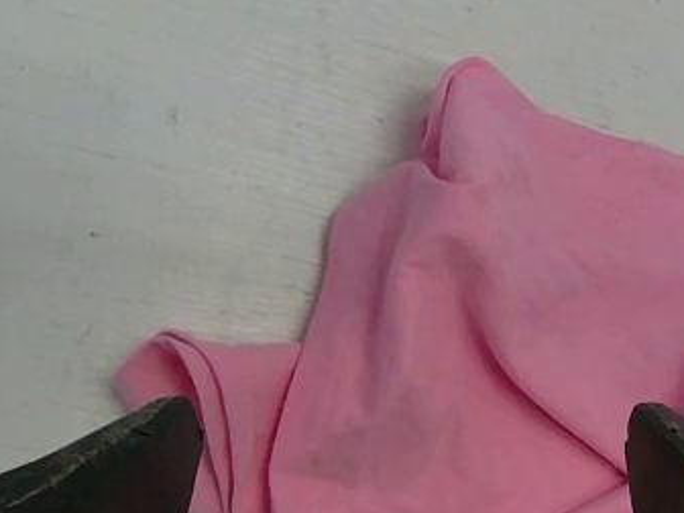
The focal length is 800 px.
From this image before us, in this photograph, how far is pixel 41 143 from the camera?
0.288 meters

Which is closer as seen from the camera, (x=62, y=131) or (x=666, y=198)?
(x=62, y=131)

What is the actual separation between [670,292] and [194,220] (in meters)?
0.202

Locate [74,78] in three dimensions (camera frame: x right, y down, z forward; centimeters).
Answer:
(-9.2, -6.1, 29.7)

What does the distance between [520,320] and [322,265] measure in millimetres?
81

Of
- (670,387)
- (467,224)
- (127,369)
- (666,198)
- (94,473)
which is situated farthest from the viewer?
(666,198)

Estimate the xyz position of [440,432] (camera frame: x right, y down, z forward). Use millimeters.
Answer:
(37, 66, 295)

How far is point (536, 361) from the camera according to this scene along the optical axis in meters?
0.310

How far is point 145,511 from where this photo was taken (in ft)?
0.420

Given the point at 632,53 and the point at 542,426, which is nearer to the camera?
the point at 542,426

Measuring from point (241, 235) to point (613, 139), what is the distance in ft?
0.560

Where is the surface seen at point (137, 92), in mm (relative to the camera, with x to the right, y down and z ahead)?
(-72, -58, 301)

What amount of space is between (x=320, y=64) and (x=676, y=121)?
0.554 ft

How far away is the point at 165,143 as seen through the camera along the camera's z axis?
299mm

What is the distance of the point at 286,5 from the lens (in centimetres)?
32.6

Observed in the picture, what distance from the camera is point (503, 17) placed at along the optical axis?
1.154 feet

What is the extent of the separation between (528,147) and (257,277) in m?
0.128

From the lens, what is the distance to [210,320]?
0.287 meters

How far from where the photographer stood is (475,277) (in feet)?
0.994

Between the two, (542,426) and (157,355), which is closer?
(157,355)

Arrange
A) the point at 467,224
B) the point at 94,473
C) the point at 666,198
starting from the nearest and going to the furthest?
1. the point at 94,473
2. the point at 467,224
3. the point at 666,198

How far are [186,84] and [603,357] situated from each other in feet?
0.637

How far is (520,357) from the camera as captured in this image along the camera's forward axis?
307 millimetres
